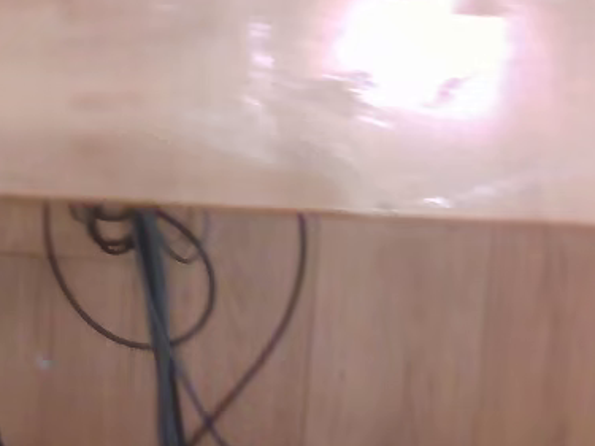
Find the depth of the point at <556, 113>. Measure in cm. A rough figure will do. 30
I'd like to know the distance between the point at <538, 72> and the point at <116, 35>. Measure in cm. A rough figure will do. 13
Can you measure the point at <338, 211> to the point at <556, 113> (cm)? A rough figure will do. 7
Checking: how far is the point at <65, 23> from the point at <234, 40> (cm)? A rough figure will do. 5
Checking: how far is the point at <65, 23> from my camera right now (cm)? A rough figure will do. 28
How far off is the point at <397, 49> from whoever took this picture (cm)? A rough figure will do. 29
